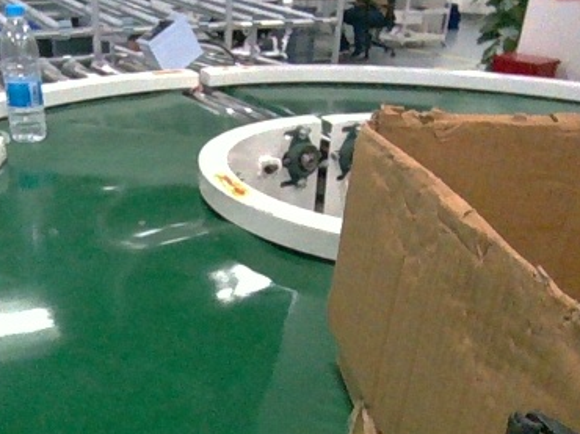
(1) Identify the one closer to the camera: the box at pixel x=428, y=323 or the bottle at pixel x=18, y=47.
[A] the box [B] the bottle
Solution: [A] the box
(2) real length of the bottle at pixel x=18, y=47?
[A] 77.8 cm [B] 41.5 cm [C] 22.1 cm [D] 146.0 cm
Solution: [C] 22.1 cm
(3) Give the 3D distance separating the bottle at pixel x=18, y=47 and the box at pixel x=428, y=323.
[A] 46.1 cm [B] 92.1 cm
Solution: [B] 92.1 cm
(4) Please work out how wide the bottle at pixel x=18, y=47 is.
[A] 6.3 cm [B] 3.6 cm
Solution: [A] 6.3 cm
